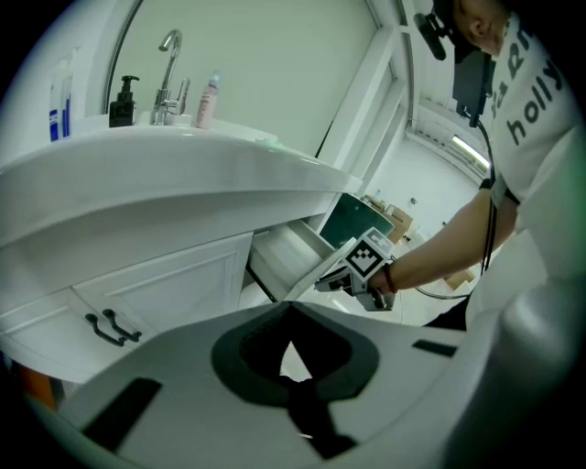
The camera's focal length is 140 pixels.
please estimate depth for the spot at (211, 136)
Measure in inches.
3.3
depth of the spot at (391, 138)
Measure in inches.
70.2
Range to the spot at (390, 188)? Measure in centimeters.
294.5
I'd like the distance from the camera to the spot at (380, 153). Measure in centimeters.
197.9
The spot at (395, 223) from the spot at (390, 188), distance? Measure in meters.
1.499
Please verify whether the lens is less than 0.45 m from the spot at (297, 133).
no
